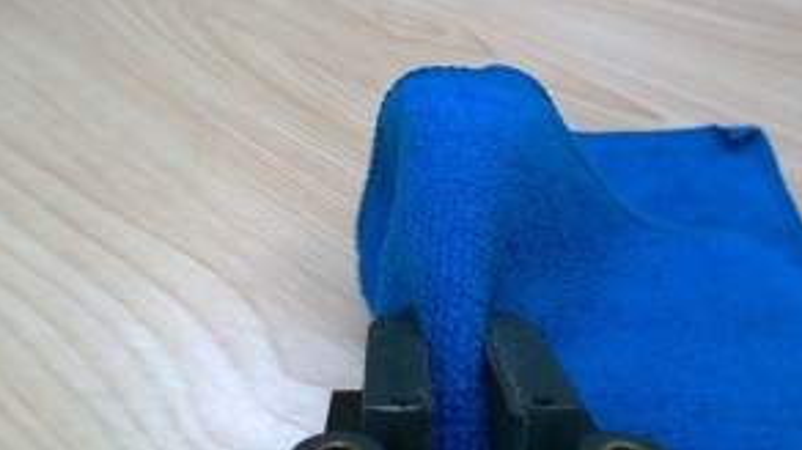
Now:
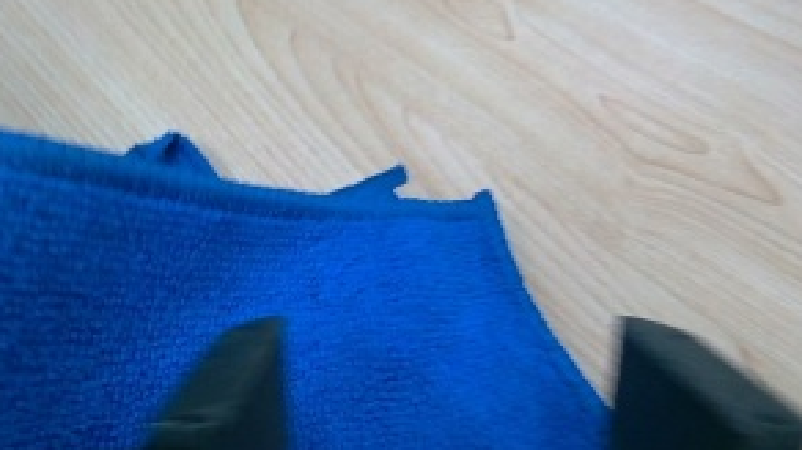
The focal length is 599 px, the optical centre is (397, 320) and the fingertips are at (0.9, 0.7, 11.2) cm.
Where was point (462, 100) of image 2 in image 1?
[270, 18]
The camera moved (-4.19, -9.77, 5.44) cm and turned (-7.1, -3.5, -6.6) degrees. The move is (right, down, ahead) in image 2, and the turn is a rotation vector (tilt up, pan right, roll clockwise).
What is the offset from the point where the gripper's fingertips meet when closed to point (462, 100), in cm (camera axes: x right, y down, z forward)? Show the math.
In image 1: (270, 18)
Lens distortion: small
With the camera's turn undone = (270, 18) rotated by (7.1, 3.5, 6.6) degrees = (342, -90)
Disparity in y = -90 − 100 = -190 px
Pixels from centre = -90 − 320 = -410 px
Depth = (focal length × move down − pixels from centre × move ahead) / disparity = (599 × (-9.77) − (-410) × 5.44) / (-190) = (-5852.23 − (-2230.4)) / (-190) = -3621.83 / (-190) = 19.1 cm
Right of the camera = (x − centre x) × depth / focal length = (462 − 397) × 19.1 / 599 = 2.1 cm
Down from the camera = (y − centre y) × depth / focal length = (100 − 320) × 19.1 / 599 = -7.0 cm
From the fingertips = (right, down, depth) − fingertips = (2.1, -7.0, 19.1) − (0.9, 0.7, 11.2) = (1.2, -7.7, 7.9) cm
Would the fingertips close on that exact spot? no
